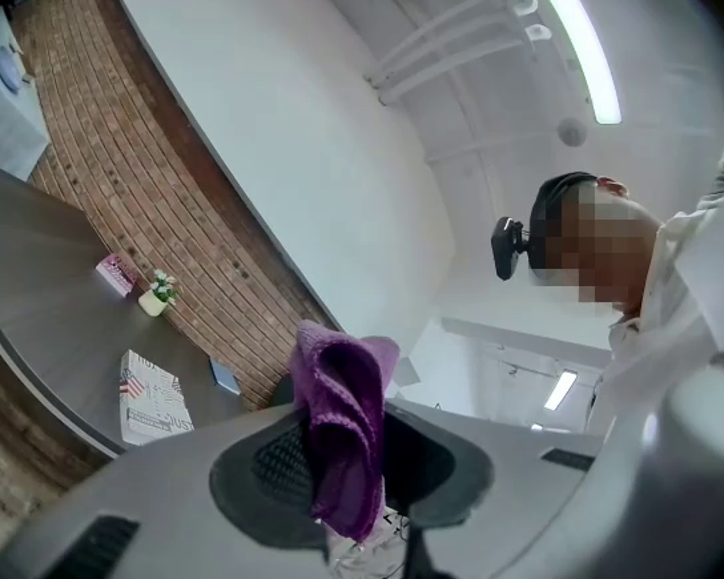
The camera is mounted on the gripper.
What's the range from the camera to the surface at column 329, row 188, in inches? 43.7 in
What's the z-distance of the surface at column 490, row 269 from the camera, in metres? 1.822 m
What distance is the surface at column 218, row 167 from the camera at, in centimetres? 80.9 cm
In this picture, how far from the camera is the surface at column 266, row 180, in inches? 34.3 in
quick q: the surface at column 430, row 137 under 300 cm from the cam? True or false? true
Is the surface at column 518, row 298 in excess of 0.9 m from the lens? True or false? true
